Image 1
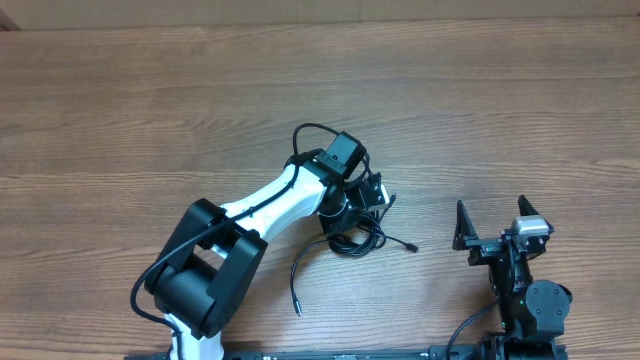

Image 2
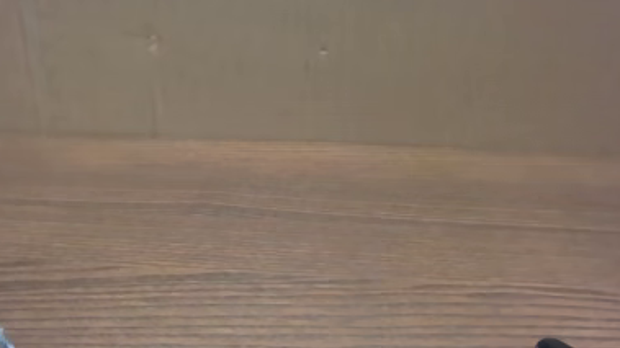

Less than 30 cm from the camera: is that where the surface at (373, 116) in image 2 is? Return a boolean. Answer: false
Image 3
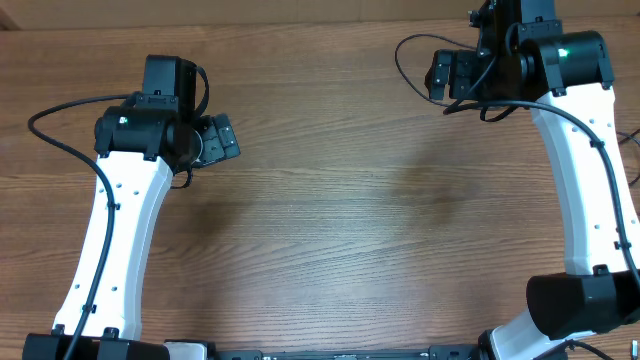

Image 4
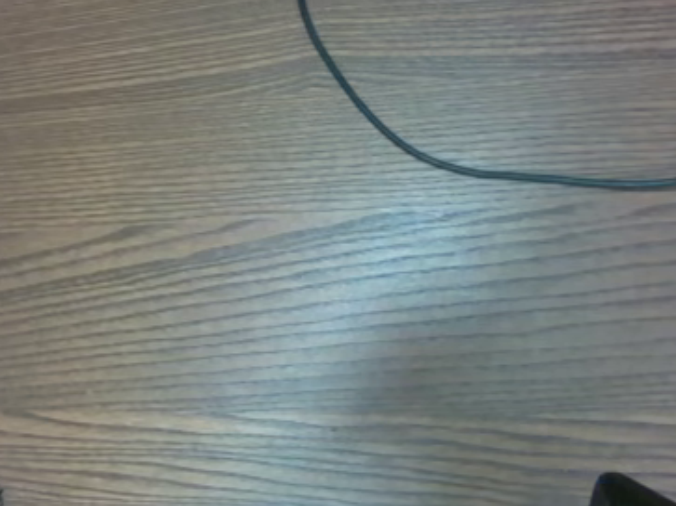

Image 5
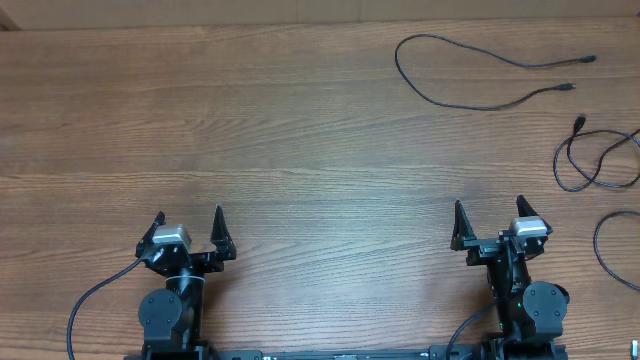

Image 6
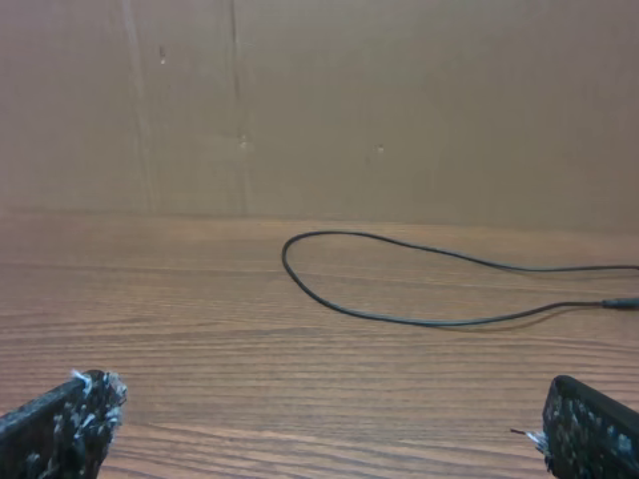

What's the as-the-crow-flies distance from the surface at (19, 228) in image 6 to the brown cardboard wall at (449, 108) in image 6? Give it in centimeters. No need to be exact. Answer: 62 cm
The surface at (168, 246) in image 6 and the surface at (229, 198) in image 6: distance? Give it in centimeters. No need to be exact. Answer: 12 cm
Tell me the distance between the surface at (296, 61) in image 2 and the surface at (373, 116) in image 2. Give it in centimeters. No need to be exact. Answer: 11 cm
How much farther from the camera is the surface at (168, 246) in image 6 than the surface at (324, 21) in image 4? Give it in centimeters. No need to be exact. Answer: 18 cm
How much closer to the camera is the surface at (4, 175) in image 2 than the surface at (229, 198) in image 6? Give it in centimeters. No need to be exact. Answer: 12 cm
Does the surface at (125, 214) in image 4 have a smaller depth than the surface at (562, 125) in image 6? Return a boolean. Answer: true
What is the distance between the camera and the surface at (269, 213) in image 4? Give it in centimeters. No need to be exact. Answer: 37 cm
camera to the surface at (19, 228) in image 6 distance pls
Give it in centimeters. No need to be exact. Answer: 63 cm
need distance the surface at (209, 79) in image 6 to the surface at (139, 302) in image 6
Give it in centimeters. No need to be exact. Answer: 31 cm
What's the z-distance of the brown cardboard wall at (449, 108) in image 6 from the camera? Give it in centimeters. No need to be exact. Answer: 55 cm
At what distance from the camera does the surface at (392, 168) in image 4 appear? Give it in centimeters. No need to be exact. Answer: 37 cm
